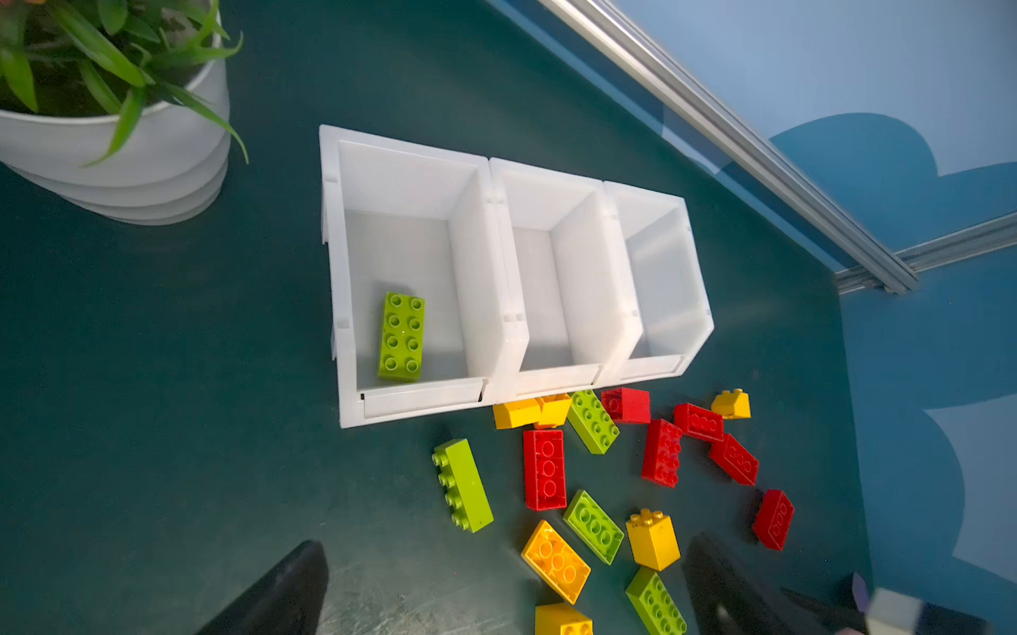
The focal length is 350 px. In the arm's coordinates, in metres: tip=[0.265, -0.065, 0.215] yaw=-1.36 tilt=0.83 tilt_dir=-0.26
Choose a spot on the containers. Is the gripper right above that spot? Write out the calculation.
Containers: pixel (485, 263)
Spot straight below the gripper: (375, 485)
Gap right in the image ≈ 0.058 m
Gap up in the image ≈ 0.152 m
Image right, in the arm's axes = (cos(yaw), sin(yaw)) = (cos(-1.36), sin(-1.36)) = (0.209, -0.978)
Image up, in the arm's axes = (-sin(yaw), cos(yaw)) = (0.978, 0.209)
Move = gap right × image right + gap up × image up = 0.058 × (0.209, -0.978) + 0.152 × (0.978, 0.209) = (0.161, -0.025) m
New position = tip + move = (0.265, -0.065) + (0.161, -0.025) = (0.426, -0.090) m
Length of the move = √(0.161² + (-0.025)²) = 0.163 m
Lined up (within 0.02 m)? 0.163 ≥ 0.02, so no
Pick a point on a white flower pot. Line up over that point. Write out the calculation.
White flower pot: pixel (139, 165)
Spot straight below the gripper: (375, 485)
Gap right in the image ≈ -0.135 m
Gap up in the image ≈ 0.152 m
Image right, in the arm's axes = (cos(yaw), sin(yaw)) = (cos(-1.36), sin(-1.36)) = (0.209, -0.978)
Image up, in the arm's axes = (-sin(yaw), cos(yaw)) = (0.978, 0.209)
Move = gap right × image right + gap up × image up = -0.135 × (0.209, -0.978) + 0.152 × (0.978, 0.209) = (0.120, 0.164) m
New position = tip + move = (0.265, -0.065) + (0.120, 0.164) = (0.385, 0.099) m
Length of the move = √(0.120² + 0.164²) = 0.203 m
Lined up before moving (within 0.02 m)? 0.203 ≥ 0.02, so no
